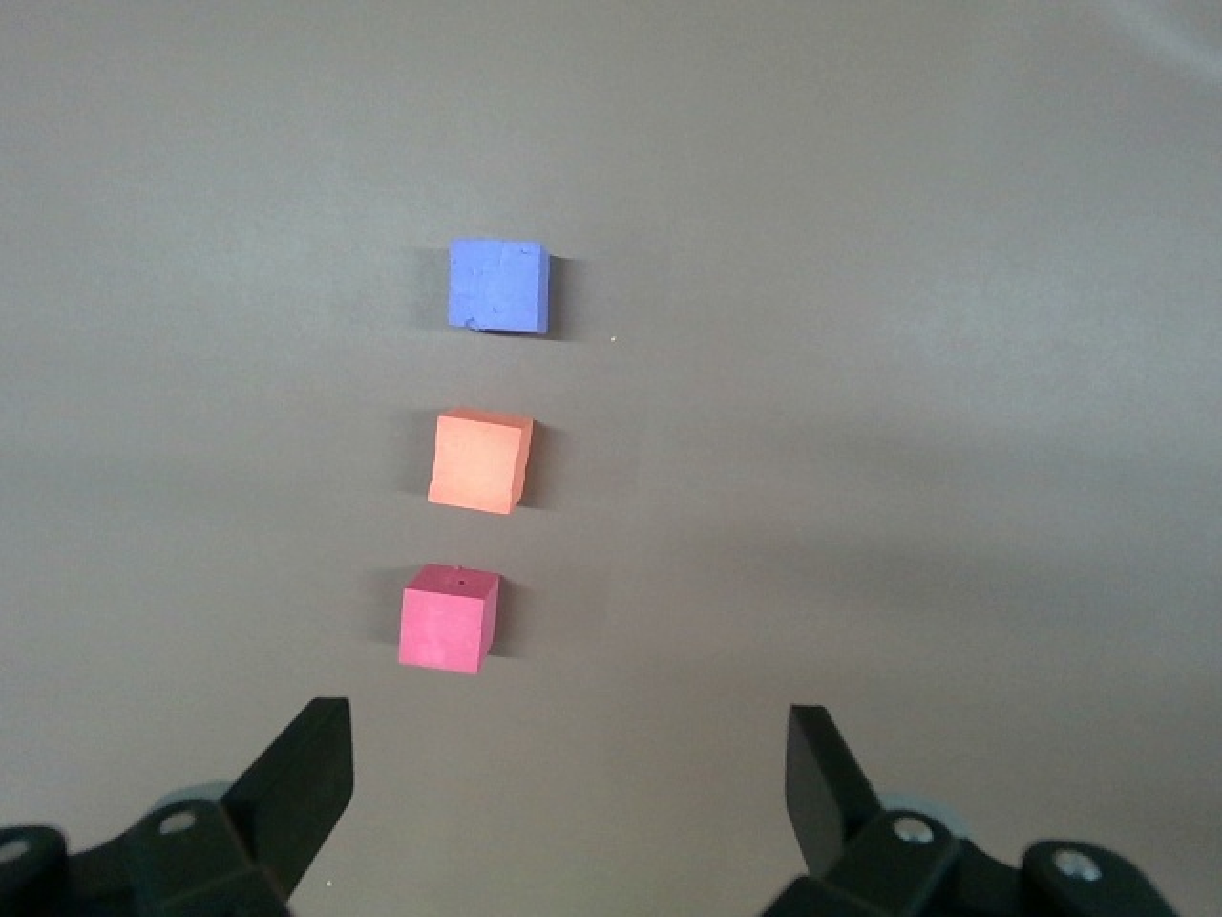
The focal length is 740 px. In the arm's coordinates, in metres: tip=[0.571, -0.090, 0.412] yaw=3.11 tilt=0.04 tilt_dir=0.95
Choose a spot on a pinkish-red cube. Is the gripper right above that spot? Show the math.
Pinkish-red cube: pixel (447, 600)
Going straight down, the gripper lands at: (617, 480)
Gap right in the image ~ -0.124 m
Gap up in the image ~ -0.078 m
Image right, in the arm's axes = (cos(yaw), sin(yaw)) = (cos(3.11), sin(3.11)) = (-1.000, 0.032)
Image up, in the arm's axes = (-sin(yaw), cos(yaw)) = (-0.032, -1.000)
Move = gap right * image right + gap up * image up = -0.124 * (-1.000, 0.032) + (-0.078) * (-0.032, -1.000) = (0.126, 0.074) m
Target = tip + move = (0.571, -0.090) + (0.126, 0.074) = (0.697, -0.016) m
Length of the move = sqrt(0.126**2 + 0.074**2) = 0.146 m
Lined up (within 0.02 m)? 0.146 >= 0.02, so no
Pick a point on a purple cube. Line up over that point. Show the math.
Purple cube: pixel (499, 276)
Going straight down, the gripper lands at: (617, 480)
Gap right in the image ~ -0.075 m
Gap up in the image ~ 0.150 m
Image right, in the arm's axes = (cos(yaw), sin(yaw)) = (cos(3.11), sin(3.11)) = (-1.000, 0.032)
Image up, in the arm's axes = (-sin(yaw), cos(yaw)) = (-0.032, -1.000)
Move = gap right * image right + gap up * image up = -0.075 * (-1.000, 0.032) + 0.150 * (-0.032, -1.000) = (0.070, -0.152) m
Target = tip + move = (0.571, -0.090) + (0.070, -0.152) = (0.641, -0.242) m
Length of the move = sqrt(0.070**2 + (-0.152)**2) = 0.167 m
Lined up before moving (within 0.02 m)? 0.167 >= 0.02, so no
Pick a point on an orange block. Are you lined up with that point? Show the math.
Orange block: pixel (482, 444)
Going straight down, the gripper lands at: (617, 480)
Gap right in the image ~ -0.092 m
Gap up in the image ~ 0.036 m
Image right, in the arm's axes = (cos(yaw), sin(yaw)) = (cos(3.11), sin(3.11)) = (-1.000, 0.032)
Image up, in the arm's axes = (-sin(yaw), cos(yaw)) = (-0.032, -1.000)
Move = gap right * image right + gap up * image up = -0.092 * (-1.000, 0.032) + 0.036 * (-0.032, -1.000) = (0.091, -0.039) m
Target = tip + move = (0.571, -0.090) + (0.091, -0.039) = (0.662, -0.129) m
Length of the move = sqrt(0.091**2 + (-0.039)**2) = 0.099 m
Lined up (within 0.02 m)? 0.099 >= 0.02, so no
